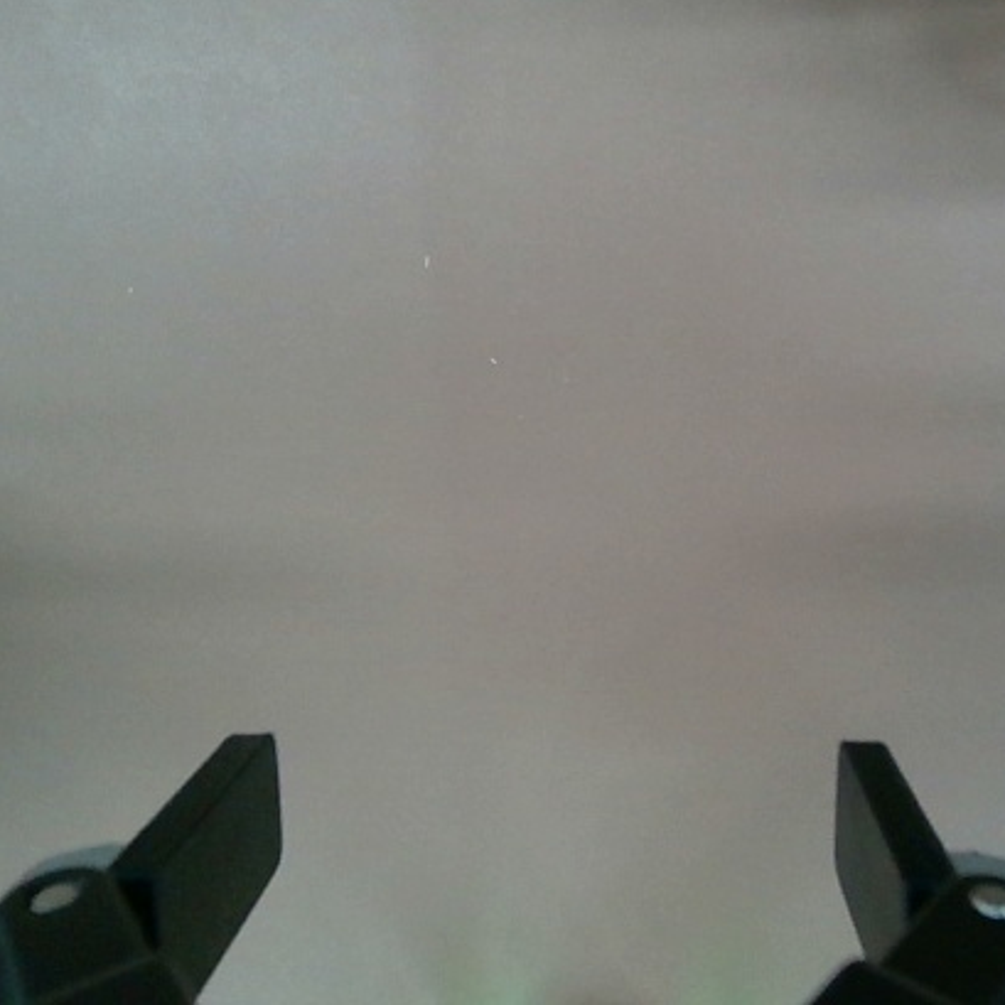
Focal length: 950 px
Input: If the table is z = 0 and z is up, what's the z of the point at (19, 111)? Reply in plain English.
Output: Its height is 0.0 cm.
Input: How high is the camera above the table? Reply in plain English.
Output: It's 54.4 cm up.
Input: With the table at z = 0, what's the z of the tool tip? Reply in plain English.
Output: The tips are 40.0 cm up.
